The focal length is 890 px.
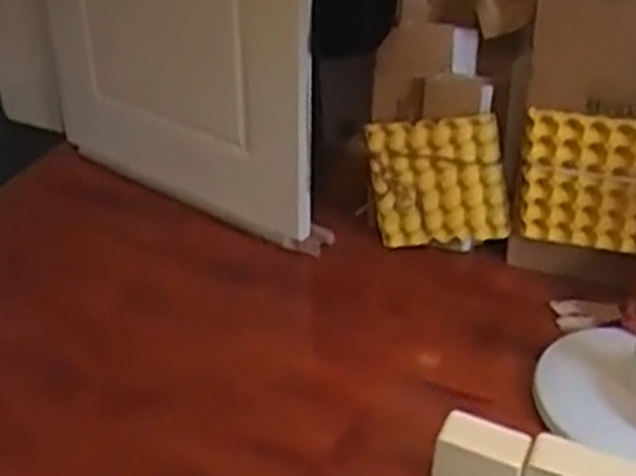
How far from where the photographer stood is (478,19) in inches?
71.87

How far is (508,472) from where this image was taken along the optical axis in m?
1.003

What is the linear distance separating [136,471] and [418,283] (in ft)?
2.763

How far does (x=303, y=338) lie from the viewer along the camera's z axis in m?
2.072

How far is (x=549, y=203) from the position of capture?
73.77 inches

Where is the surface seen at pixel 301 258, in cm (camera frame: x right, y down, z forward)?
(-4.0, 4.8, 208.4)

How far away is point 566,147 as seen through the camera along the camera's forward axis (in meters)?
1.799

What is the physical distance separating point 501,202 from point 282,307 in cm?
56.0

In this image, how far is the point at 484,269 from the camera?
6.698ft

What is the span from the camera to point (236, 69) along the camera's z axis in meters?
2.479

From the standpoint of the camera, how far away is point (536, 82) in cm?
188.7

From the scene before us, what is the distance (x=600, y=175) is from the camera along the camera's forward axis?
5.905ft

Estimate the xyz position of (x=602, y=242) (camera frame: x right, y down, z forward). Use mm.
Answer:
(600, 10, 1875)

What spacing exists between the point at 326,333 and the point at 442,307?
0.275 meters

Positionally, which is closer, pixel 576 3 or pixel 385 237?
pixel 576 3

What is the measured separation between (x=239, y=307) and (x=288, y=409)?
1.608ft

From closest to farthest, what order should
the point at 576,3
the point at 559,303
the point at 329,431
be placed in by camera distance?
1. the point at 329,431
2. the point at 576,3
3. the point at 559,303

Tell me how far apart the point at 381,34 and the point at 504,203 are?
452 millimetres

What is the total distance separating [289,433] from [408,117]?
773 mm

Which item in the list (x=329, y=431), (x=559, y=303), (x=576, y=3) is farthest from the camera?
(x=559, y=303)

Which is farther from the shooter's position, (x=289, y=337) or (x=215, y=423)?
(x=289, y=337)

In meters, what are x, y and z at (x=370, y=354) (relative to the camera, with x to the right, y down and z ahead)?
(0.119, 0.266, 2.036)
